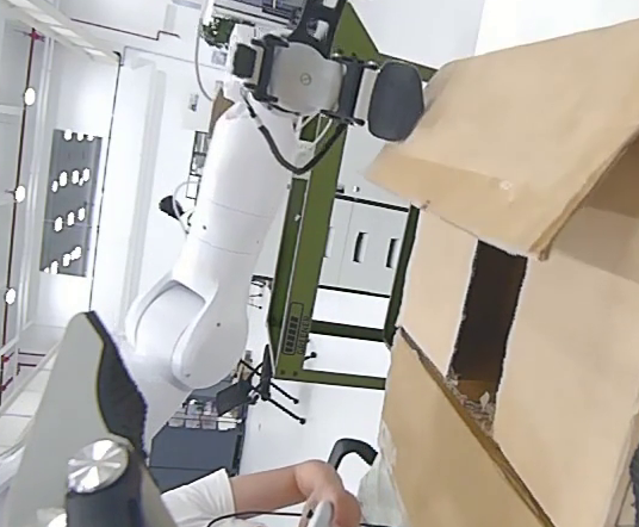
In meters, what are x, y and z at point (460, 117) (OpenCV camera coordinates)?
(0.090, -0.096, 0.365)

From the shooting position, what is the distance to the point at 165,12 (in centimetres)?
678.3

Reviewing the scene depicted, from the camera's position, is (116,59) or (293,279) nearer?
(293,279)

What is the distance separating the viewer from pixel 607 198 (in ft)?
0.773

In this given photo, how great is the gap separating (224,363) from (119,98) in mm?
7032

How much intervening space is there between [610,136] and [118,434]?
199mm

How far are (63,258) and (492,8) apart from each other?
7305 mm

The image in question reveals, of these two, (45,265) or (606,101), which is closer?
(606,101)

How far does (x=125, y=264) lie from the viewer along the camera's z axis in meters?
7.258

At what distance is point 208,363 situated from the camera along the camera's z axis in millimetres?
649

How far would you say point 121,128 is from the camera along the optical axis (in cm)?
705.1

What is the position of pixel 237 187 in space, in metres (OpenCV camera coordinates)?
(-0.083, -0.076, 0.604)

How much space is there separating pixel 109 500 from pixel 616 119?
0.214 meters

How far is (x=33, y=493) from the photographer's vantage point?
90mm

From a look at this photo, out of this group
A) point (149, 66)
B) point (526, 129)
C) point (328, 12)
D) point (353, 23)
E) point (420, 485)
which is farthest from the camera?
point (149, 66)

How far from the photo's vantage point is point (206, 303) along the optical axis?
64.0 centimetres

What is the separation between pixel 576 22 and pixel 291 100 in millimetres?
340

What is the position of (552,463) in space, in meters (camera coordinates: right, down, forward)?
(0.109, 0.096, 0.253)

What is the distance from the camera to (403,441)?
46.0 cm

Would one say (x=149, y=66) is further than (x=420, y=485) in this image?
Yes

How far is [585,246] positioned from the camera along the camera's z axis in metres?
0.247

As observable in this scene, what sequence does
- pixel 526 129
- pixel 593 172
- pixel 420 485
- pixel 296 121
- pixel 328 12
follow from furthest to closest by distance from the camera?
pixel 296 121 > pixel 328 12 > pixel 420 485 > pixel 526 129 > pixel 593 172

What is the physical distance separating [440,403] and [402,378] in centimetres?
9.0
